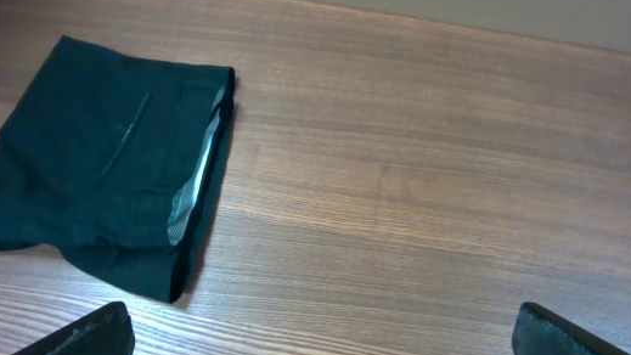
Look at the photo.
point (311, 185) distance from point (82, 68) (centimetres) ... 34.0
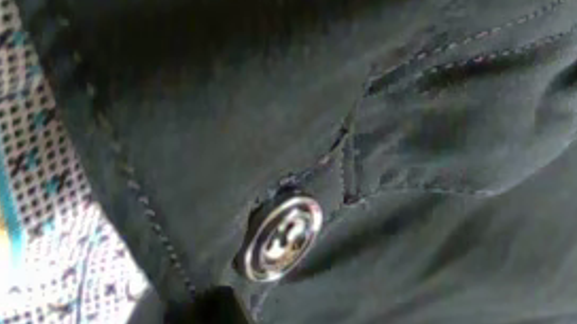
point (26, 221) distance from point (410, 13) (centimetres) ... 6.5
